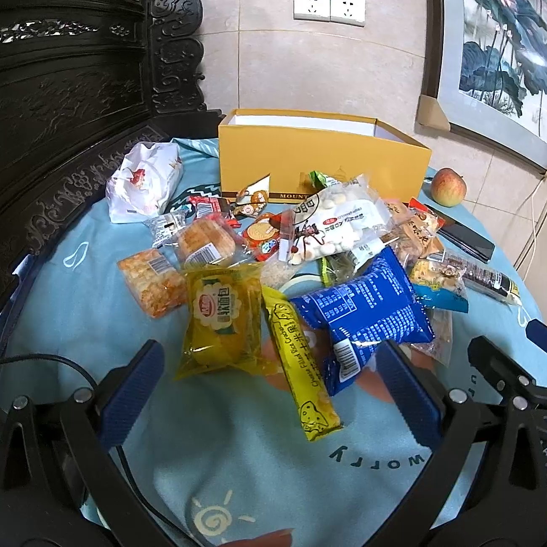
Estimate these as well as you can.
- the blue packet at (366,311) to the open yellow box at (320,168) straight line: 24 centimeters
- the long yellow cracker stick at (298,366) distance from viewpoint: 17 centimeters
- distant one of the open yellow box at (320,168), the blue packet at (366,311): the open yellow box
- dist the white crumpled bag at (144,180) to the yellow bread packet at (223,319): 28 centimeters
